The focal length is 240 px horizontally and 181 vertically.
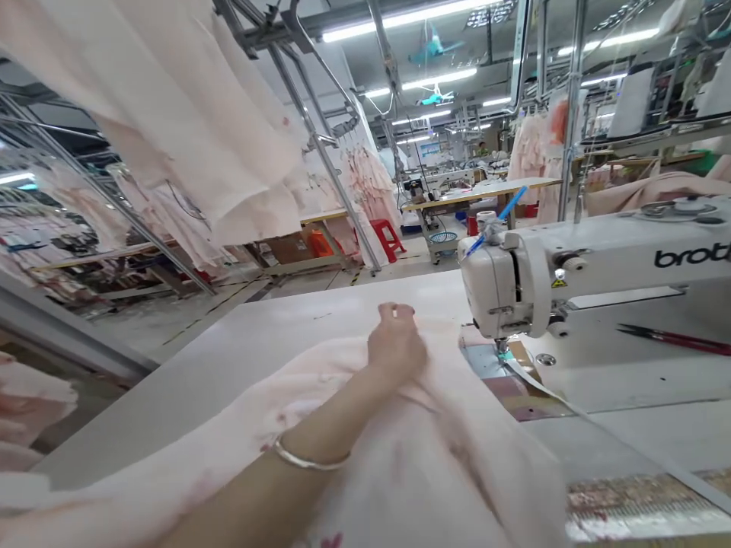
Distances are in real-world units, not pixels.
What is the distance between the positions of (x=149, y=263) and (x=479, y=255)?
3277 millimetres

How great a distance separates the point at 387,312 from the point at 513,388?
189 mm

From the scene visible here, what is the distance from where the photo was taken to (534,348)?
28.4cm

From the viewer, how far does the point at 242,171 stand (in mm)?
361

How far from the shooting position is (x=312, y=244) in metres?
2.978

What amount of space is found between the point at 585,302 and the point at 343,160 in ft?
8.164

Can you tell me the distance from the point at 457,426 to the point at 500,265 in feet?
0.607

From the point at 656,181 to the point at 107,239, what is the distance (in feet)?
12.118

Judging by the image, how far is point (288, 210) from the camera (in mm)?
471

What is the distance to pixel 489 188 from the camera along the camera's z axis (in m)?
3.083

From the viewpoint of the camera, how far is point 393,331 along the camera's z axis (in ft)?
0.931

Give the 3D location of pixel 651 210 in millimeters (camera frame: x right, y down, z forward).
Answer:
(234, -70, 153)

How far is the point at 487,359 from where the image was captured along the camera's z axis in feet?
0.983

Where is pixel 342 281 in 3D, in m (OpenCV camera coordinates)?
(-0.199, 0.101, 2.476)

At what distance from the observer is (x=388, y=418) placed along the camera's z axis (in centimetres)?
26.3

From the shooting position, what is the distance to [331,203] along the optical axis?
7.770ft

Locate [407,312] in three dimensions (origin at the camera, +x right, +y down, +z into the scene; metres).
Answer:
(0.054, 0.066, 0.307)

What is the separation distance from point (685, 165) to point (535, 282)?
304.0cm
